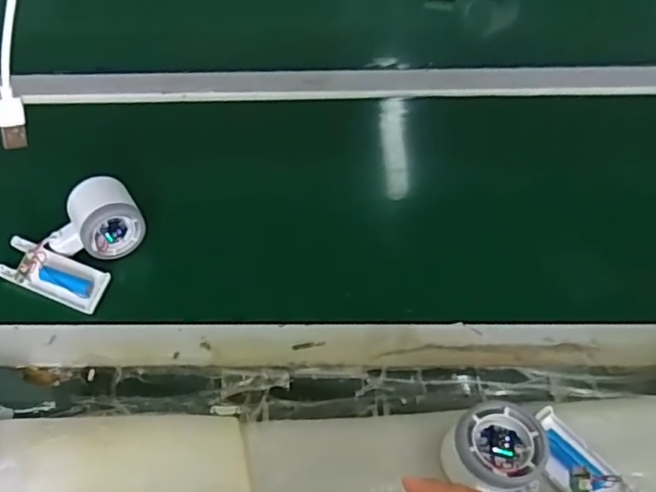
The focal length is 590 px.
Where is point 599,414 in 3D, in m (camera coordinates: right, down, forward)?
(0.203, 0.132, 0.468)

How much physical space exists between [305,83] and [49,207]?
0.999ft

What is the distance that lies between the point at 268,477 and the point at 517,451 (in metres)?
0.171

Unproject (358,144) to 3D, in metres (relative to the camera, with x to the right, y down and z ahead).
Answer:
(0.029, -0.109, 0.700)

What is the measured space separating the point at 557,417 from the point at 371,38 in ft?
2.026

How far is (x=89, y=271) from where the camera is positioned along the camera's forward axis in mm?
502

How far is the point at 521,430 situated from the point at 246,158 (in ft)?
1.355

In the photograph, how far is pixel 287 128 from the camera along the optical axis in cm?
68.7

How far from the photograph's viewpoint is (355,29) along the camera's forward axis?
0.899 metres

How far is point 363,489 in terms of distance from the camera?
1.360 feet

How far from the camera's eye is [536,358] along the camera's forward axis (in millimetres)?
500

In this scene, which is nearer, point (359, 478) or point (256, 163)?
point (359, 478)

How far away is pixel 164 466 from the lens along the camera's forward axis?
0.396m

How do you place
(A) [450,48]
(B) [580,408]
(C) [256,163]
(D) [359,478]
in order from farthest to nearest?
(A) [450,48]
(C) [256,163]
(B) [580,408]
(D) [359,478]

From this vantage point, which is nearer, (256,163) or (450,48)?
(256,163)

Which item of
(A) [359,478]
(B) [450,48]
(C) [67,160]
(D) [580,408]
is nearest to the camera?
(A) [359,478]

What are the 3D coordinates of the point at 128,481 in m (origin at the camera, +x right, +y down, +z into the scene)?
(-0.143, 0.168, 0.386)

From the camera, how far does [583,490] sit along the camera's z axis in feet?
1.298

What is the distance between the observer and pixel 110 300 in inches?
21.44

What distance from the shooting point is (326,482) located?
0.415m

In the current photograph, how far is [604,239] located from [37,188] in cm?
55.1

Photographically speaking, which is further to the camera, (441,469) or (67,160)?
(67,160)

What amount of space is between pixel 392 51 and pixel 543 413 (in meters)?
0.598
